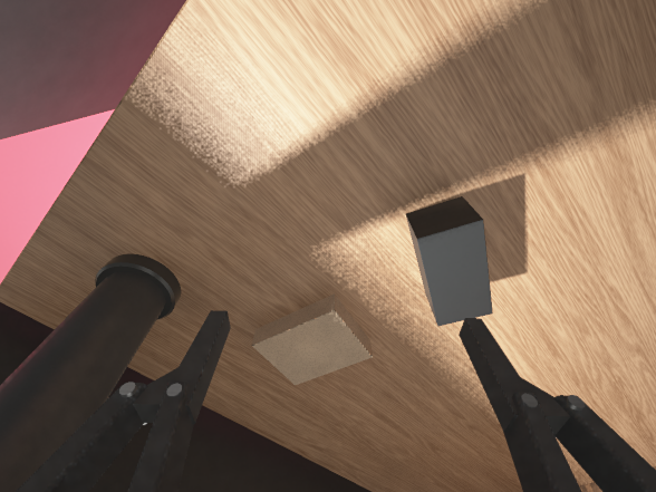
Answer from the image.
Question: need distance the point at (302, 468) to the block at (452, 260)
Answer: around 61.1 cm

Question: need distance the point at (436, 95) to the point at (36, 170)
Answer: around 117.4 cm

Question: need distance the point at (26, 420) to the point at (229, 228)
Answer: around 20.9 cm

